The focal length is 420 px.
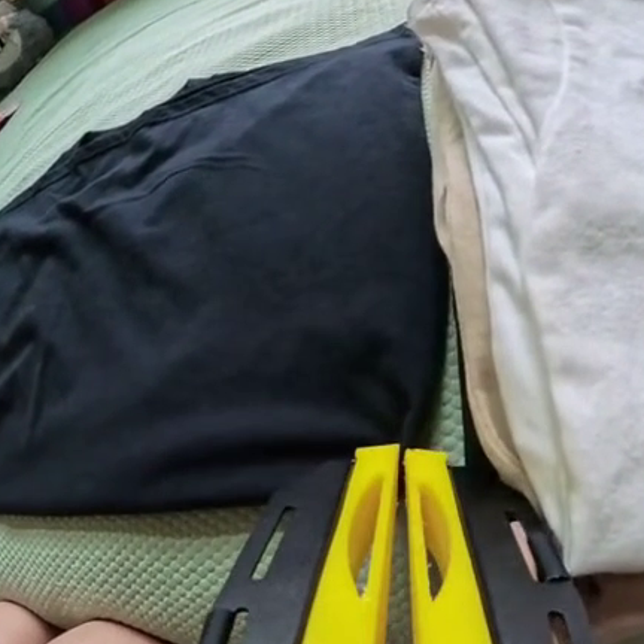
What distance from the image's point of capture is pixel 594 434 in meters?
0.080

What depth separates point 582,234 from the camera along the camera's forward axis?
10.5cm

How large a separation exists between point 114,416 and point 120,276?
0.107 meters

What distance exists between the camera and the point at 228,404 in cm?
21.1

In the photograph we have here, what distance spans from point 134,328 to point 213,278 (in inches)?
2.55

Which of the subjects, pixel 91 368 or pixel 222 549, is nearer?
pixel 222 549

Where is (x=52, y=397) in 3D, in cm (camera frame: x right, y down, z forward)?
(-19.8, 3.9, 27.6)

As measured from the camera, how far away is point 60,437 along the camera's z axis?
25.7cm

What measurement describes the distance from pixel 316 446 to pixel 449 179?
0.128 m

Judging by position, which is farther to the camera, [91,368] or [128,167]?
[128,167]

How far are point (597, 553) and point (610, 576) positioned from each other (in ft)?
0.061

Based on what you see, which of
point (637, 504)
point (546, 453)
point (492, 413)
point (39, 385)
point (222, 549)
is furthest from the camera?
point (39, 385)

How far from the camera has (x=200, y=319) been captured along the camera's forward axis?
242mm

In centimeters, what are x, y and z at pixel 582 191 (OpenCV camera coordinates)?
(7.4, -4.4, 11.0)

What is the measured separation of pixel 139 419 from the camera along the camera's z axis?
0.231 m

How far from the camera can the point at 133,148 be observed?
1.280 feet

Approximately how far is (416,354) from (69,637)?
0.285 metres

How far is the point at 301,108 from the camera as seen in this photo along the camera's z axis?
0.998 ft

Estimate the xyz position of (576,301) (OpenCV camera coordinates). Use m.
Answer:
(0.065, -0.009, 0.098)

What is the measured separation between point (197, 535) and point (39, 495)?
0.152 metres

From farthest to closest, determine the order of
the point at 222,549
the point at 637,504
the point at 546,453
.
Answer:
the point at 222,549 → the point at 546,453 → the point at 637,504

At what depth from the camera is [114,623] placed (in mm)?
215
